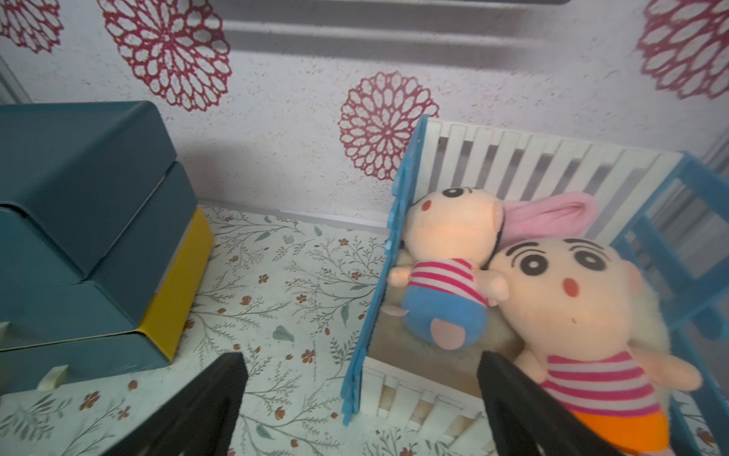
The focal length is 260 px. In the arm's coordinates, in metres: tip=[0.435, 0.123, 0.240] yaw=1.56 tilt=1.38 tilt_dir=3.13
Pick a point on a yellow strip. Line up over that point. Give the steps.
Yellow strip: pixel (163, 322)
Where the gripper would land: below the image
Gap right in the image ≈ -0.229 m
Gap up in the image ≈ 0.125 m
Image right, in the arm's axes = (cos(yaw), sin(yaw)) = (cos(1.56), sin(1.56)) = (0.011, 1.000)
Image up, in the arm's axes = (-sin(yaw), cos(yaw)) = (-1.000, 0.011)
Move = gap right · image right + gap up · image up = -0.229 · (0.011, 1.000) + 0.125 · (-1.000, 0.011) = (-0.128, -0.228) m
Goal = tip + move = (0.435, 0.123) + (-0.128, -0.228) = (0.307, -0.105) m
Length of the move = √((-0.128)² + (-0.228)²) = 0.261 m
Lined up to begin with (within 0.02 m)? 0.261 ≥ 0.02, so no
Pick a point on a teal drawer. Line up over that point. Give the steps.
Teal drawer: pixel (100, 357)
Where the gripper would land: below the image
Gap right in the image ≈ -0.277 m
Gap up in the image ≈ 0.088 m
Image right, in the arm's axes = (cos(yaw), sin(yaw)) = (cos(1.56), sin(1.56)) = (0.011, 1.000)
Image up, in the arm's axes = (-sin(yaw), cos(yaw)) = (-1.000, 0.011)
Move = gap right · image right + gap up · image up = -0.277 · (0.011, 1.000) + 0.088 · (-1.000, 0.011) = (-0.091, -0.276) m
Goal = tip + move = (0.435, 0.123) + (-0.091, -0.276) = (0.344, -0.153) m
Length of the move = √((-0.091)² + (-0.276)²) = 0.291 m
Lined up to begin with (within 0.02 m)? 0.291 ≥ 0.02, so no
